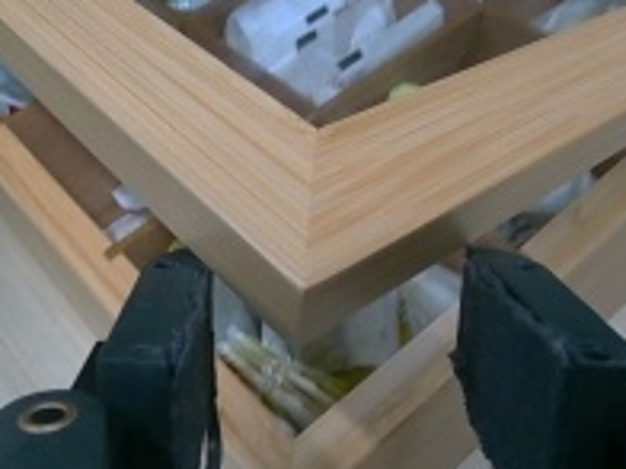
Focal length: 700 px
> Could you check which is nearer to the camera, point [215, 247] or point [91, 320]?
point [215, 247]
> how far away is point [237, 1] from the camera in this shot
about 24.3 cm
> Where along the depth axis is point [135, 49], counting from the camera?
about 12.7 cm
